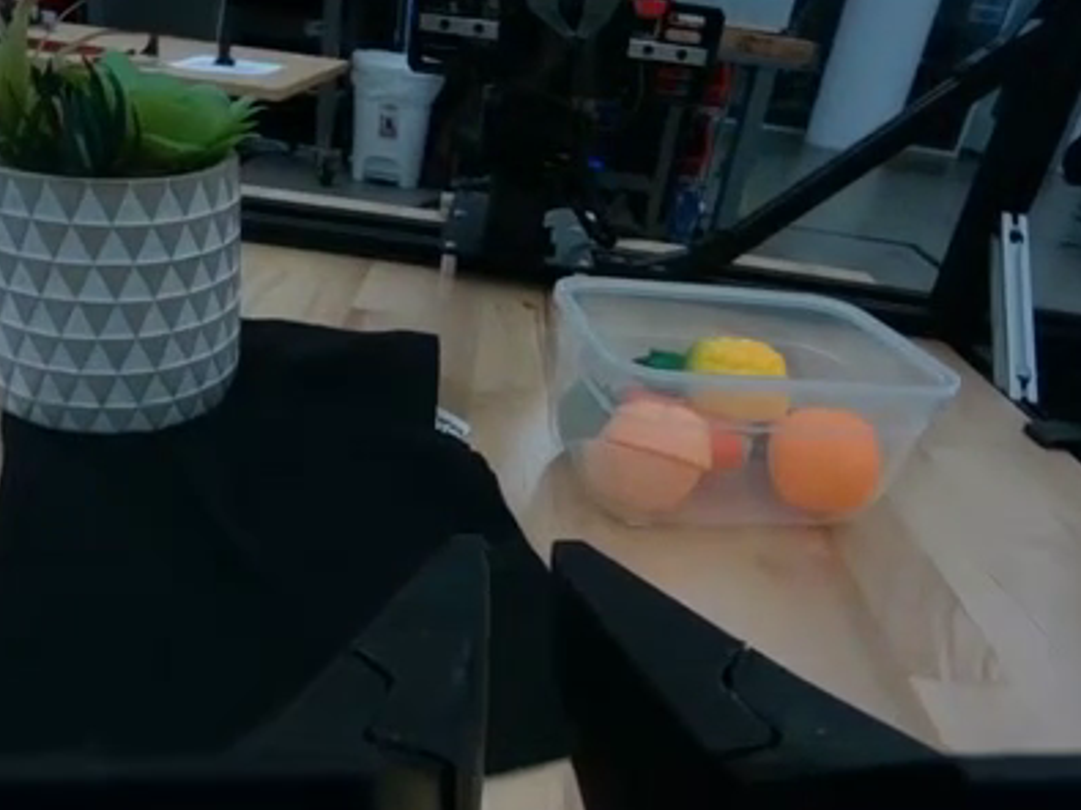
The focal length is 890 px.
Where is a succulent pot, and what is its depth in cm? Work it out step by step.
Position in the image: (102, 255)
Edge pixels: (97, 179), (97, 430)
Apparent size = 430 - 179 = 251 px
Actual size: about 12.3 cm
Depth = focal length * actual size / apparent size = 890 * 12.3 / 251 = 43.6 cm
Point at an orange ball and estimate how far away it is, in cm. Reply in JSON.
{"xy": [827, 461], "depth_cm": 41.2}
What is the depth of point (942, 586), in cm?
41.1
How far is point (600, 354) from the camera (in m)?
0.40
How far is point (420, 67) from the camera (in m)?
0.55
